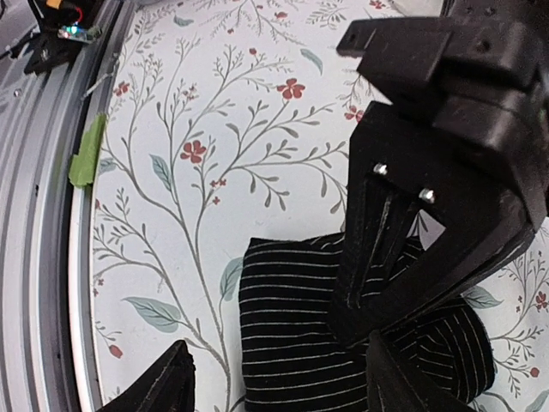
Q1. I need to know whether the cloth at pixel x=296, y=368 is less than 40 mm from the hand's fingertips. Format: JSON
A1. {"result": true}

